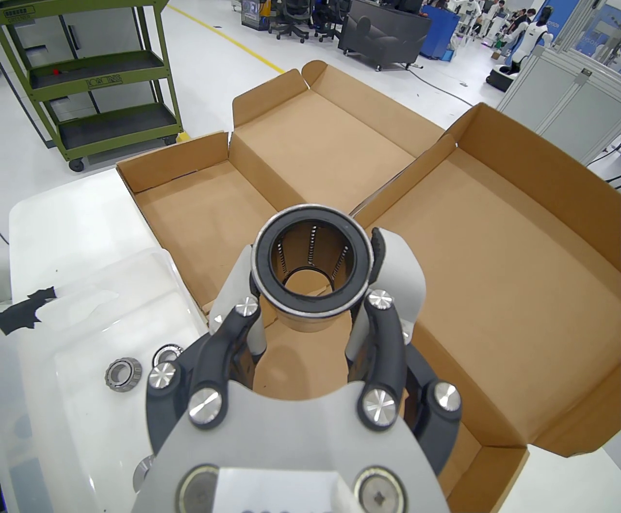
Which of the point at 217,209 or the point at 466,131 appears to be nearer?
the point at 466,131

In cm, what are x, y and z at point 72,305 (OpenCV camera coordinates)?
(-26.0, 6.9, 24.4)

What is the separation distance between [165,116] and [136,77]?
322 millimetres

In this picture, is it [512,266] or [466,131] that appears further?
[466,131]

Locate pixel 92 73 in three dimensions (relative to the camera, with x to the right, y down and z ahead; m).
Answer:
(-1.011, -0.817, 1.009)

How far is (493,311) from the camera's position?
24.9cm

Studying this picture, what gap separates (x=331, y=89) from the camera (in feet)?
1.554

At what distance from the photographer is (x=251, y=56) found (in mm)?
2369

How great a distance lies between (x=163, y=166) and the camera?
422 mm

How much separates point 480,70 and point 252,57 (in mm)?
3517

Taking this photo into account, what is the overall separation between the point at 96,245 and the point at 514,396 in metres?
0.600

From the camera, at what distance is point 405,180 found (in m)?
0.290

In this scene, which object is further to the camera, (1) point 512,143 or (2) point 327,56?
(2) point 327,56

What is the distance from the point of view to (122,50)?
117.5 cm

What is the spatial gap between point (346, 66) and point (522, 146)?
3063 mm

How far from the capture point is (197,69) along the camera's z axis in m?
2.039

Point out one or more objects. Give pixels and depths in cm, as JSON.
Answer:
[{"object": "sleeve", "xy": [310, 317], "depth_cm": 8.9}]

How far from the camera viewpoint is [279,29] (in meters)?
2.832
